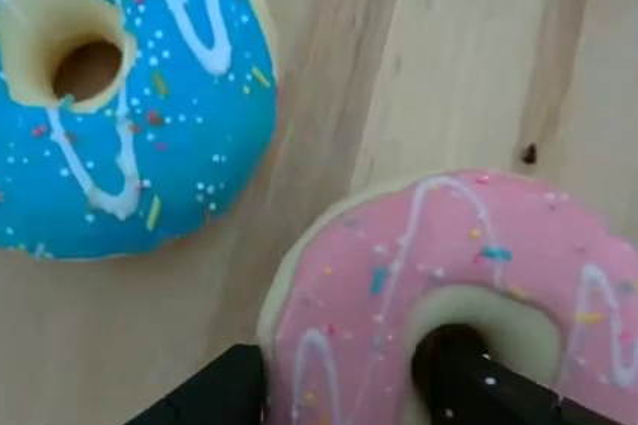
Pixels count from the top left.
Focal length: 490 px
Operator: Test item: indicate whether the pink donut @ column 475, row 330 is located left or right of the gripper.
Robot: right
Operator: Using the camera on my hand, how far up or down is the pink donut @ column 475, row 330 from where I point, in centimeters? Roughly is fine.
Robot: 1 cm up
